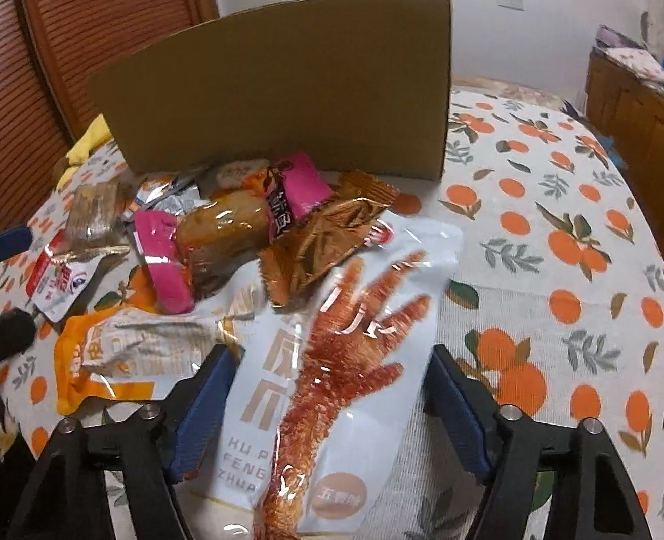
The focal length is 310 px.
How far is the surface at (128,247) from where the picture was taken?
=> 8 inches
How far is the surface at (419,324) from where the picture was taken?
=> 4 inches
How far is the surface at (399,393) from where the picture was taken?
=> 4 inches
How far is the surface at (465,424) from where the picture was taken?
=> 3 inches
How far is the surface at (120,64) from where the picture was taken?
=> 6 inches
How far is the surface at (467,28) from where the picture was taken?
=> 53 inches
